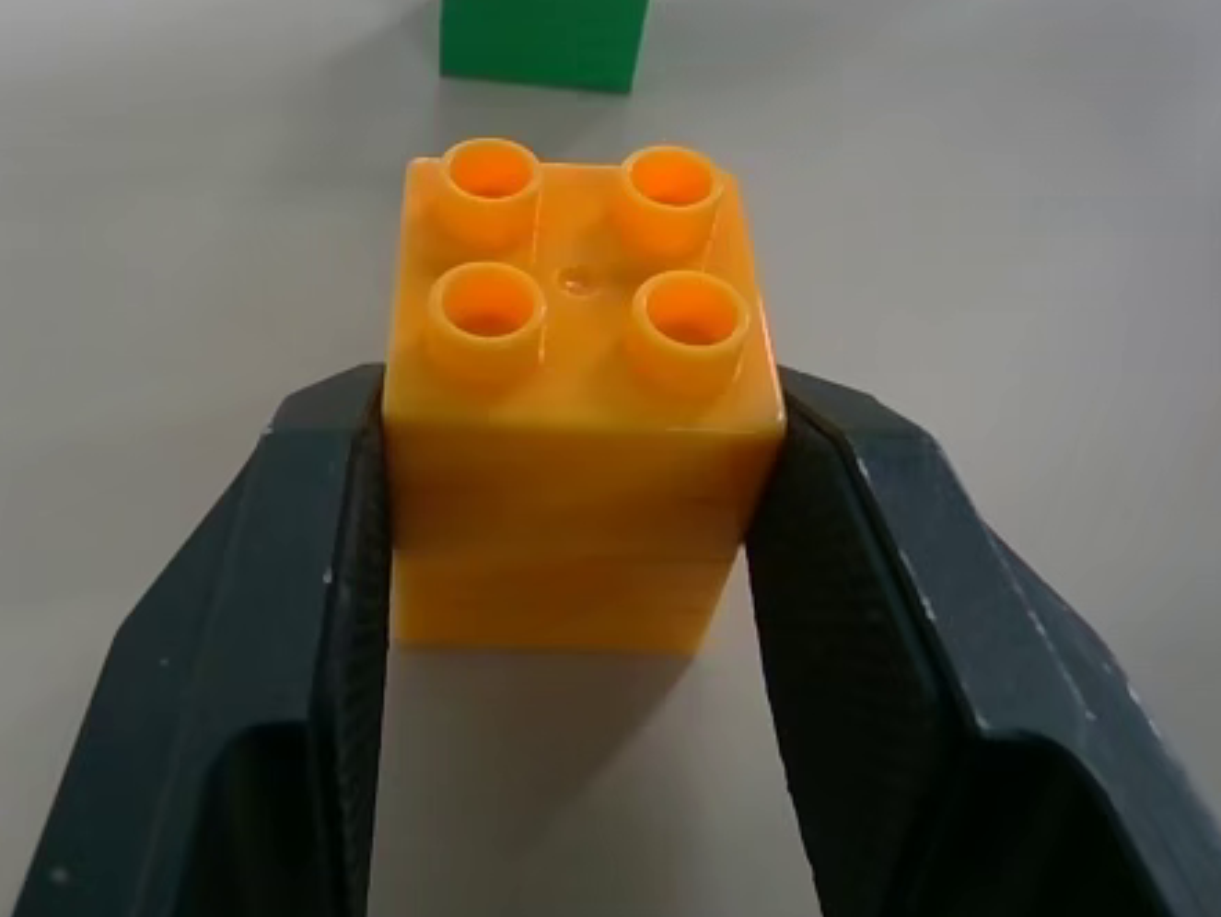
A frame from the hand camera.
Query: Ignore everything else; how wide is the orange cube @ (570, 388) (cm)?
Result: 3.1 centimeters.
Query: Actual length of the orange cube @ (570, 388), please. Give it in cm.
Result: 4.5 centimeters.
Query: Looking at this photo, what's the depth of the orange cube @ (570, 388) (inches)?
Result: 3.4 inches.
